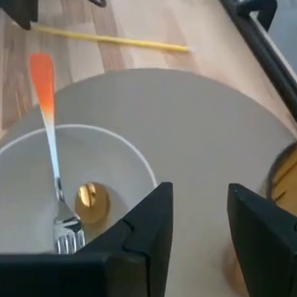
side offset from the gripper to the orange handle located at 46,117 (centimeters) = left by 12.1
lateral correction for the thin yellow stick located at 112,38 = left
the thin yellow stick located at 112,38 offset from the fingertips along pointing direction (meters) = 0.363
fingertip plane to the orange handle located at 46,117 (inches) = 5.8
